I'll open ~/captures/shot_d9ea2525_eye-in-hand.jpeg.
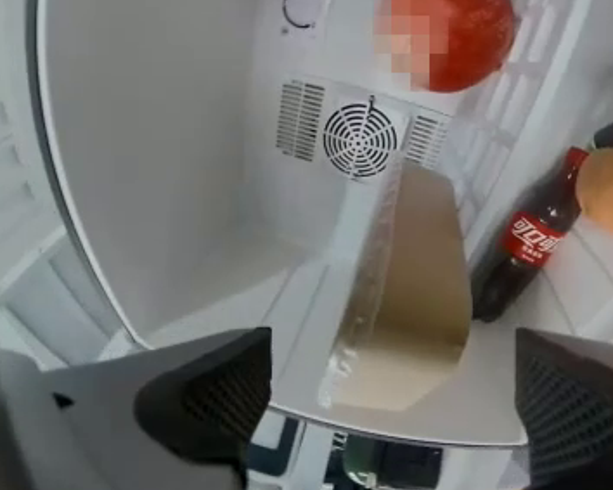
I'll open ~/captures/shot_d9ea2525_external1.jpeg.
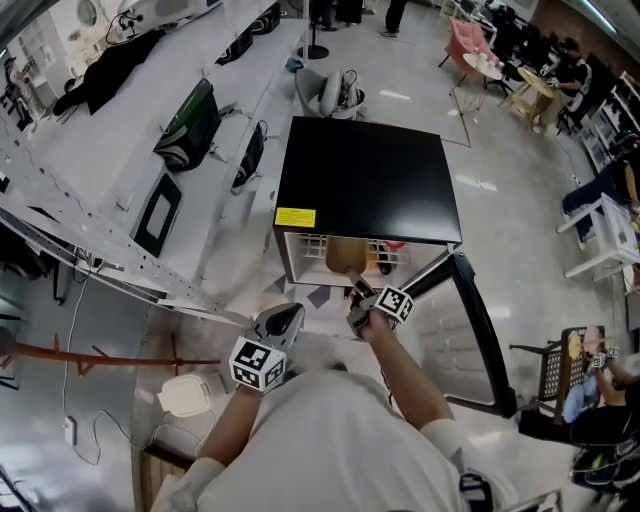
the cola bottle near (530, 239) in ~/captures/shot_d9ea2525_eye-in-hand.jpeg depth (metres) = 0.202
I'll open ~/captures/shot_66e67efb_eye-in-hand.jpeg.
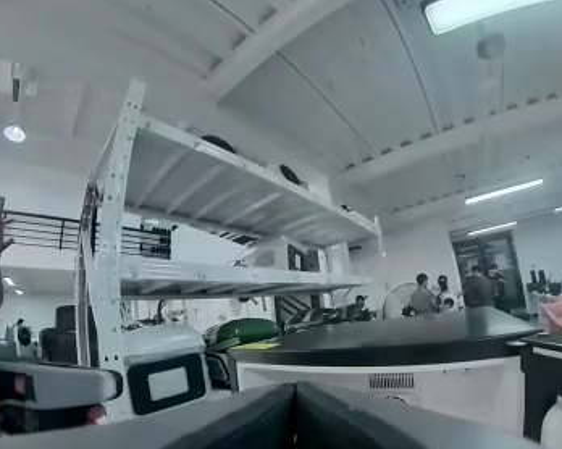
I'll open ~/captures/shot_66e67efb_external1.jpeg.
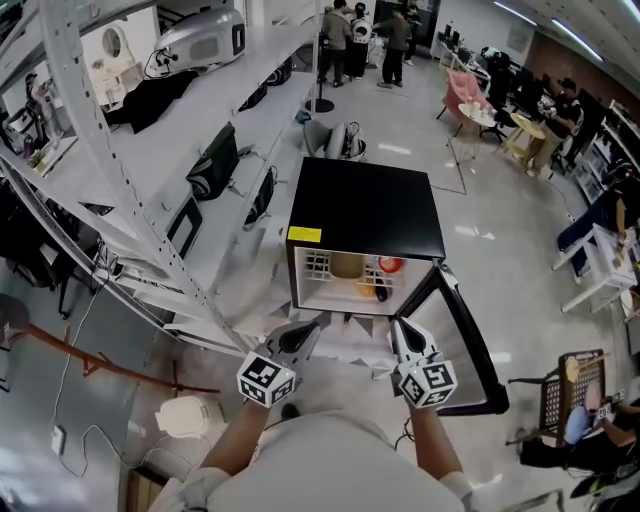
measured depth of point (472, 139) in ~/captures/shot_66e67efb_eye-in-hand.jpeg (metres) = 2.124
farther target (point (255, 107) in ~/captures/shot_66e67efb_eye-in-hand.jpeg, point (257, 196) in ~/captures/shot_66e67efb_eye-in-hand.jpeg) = point (255, 107) in ~/captures/shot_66e67efb_eye-in-hand.jpeg
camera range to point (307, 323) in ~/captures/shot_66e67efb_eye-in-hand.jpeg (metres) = 1.405
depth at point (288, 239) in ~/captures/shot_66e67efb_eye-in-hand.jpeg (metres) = 1.269
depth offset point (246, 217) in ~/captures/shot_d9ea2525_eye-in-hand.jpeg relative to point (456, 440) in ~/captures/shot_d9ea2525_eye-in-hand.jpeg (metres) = 0.183
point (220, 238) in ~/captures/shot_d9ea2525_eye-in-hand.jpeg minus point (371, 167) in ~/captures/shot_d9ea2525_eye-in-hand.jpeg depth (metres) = 0.082
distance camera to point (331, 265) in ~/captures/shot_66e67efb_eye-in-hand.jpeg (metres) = 2.287
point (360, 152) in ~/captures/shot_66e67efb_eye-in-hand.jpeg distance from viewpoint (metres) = 2.720
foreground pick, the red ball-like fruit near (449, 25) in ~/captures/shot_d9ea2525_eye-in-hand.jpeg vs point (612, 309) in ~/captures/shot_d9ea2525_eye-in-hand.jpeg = red ball-like fruit near (449, 25) in ~/captures/shot_d9ea2525_eye-in-hand.jpeg
